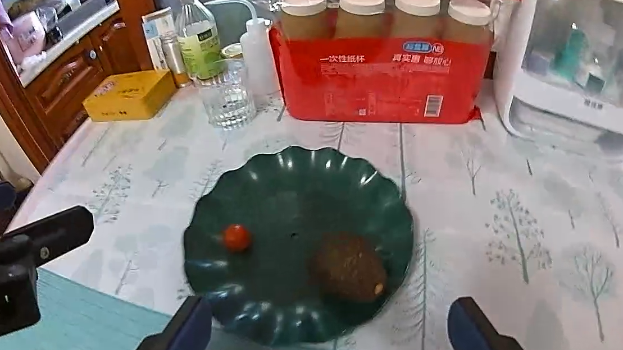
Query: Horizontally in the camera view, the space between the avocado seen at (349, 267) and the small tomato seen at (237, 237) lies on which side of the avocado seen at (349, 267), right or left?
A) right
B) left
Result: B
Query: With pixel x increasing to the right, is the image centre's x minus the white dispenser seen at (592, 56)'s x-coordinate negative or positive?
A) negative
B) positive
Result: A
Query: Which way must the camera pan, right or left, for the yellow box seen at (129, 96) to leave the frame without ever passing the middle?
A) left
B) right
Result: B
